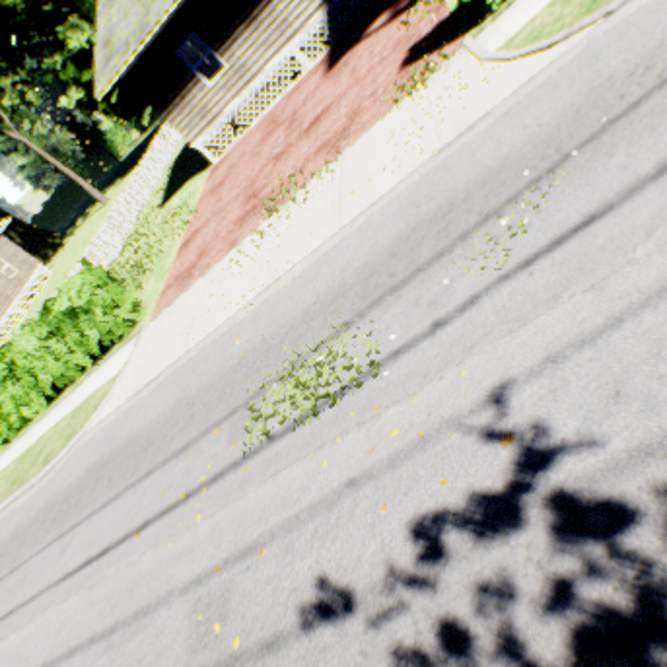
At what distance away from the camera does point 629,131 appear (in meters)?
6.63

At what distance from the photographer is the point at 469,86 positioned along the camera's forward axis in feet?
34.0

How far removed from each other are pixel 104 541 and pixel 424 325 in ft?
20.9

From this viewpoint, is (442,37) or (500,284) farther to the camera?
(442,37)

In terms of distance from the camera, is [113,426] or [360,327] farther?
[113,426]

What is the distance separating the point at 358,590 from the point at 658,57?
6.51 meters

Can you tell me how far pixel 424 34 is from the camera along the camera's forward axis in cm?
1428

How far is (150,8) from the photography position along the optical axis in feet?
66.9

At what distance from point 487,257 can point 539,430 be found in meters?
2.59

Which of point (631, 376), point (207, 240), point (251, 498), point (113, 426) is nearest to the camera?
point (631, 376)

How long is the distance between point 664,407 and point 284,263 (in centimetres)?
800

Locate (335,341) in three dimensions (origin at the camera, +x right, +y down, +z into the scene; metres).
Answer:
(0.02, 0.11, 8.32)

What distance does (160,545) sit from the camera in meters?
8.35

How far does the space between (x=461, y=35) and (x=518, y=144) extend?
5.39 m

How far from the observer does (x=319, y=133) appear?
613 inches

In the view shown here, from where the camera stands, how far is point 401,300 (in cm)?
778

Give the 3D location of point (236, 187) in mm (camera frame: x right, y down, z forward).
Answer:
(-2924, -4344, 18631)

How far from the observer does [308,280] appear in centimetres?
1027

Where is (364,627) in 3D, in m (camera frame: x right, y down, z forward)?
(0.25, 2.40, 5.02)

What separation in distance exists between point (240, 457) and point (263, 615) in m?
2.59

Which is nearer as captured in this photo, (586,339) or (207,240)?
(586,339)

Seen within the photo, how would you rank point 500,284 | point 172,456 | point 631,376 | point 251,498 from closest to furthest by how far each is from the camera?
point 631,376 → point 500,284 → point 251,498 → point 172,456

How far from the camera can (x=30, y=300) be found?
140 feet
